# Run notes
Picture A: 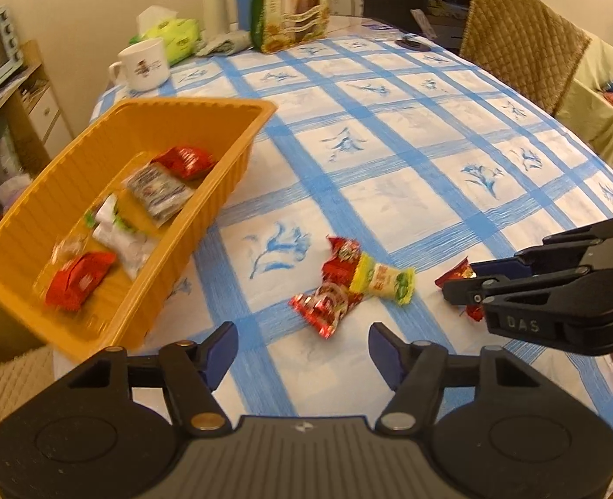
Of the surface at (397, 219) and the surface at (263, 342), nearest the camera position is the surface at (263, 342).
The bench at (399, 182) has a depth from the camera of 31.5 cm.
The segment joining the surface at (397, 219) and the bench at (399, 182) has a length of 5.2 cm.
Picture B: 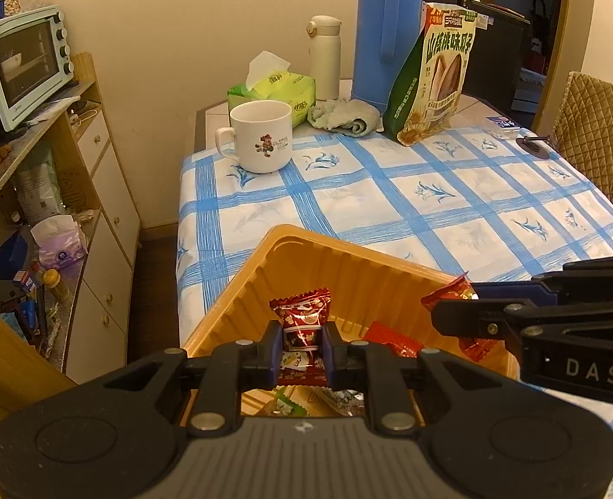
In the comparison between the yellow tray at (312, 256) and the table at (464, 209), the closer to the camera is the yellow tray.
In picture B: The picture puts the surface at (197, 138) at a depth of 53.4 cm.
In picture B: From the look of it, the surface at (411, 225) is 37.1 cm from the camera.
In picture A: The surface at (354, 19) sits 78.1 cm from the camera.
